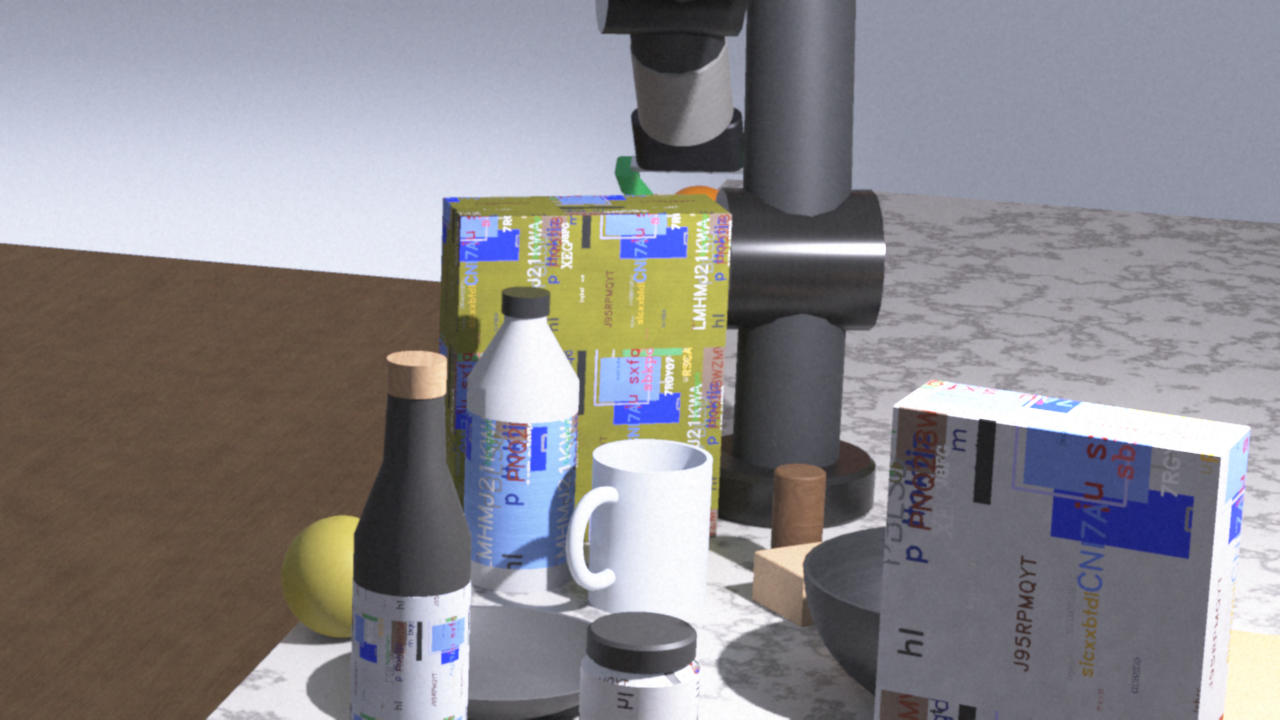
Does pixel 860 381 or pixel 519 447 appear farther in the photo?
pixel 860 381

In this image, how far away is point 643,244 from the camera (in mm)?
2054

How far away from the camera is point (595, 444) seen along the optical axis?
2.080 m

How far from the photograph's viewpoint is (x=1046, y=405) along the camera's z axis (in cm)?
159.7

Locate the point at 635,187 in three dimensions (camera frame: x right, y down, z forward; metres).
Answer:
(-0.004, -0.135, 2.543)

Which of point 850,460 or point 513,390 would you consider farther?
point 850,460

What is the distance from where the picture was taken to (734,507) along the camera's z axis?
2143 millimetres

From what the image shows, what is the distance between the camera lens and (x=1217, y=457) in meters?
1.525

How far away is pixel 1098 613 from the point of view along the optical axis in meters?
1.566

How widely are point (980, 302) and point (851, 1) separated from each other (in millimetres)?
710

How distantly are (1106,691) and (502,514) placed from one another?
0.518 m

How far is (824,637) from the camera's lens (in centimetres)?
180.7

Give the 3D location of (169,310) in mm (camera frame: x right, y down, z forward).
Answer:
(-901, -95, 6210)

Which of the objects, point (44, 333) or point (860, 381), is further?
point (44, 333)

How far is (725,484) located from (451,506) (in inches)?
21.00

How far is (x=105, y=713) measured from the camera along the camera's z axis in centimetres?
415.1

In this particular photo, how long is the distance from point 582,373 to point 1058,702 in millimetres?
561
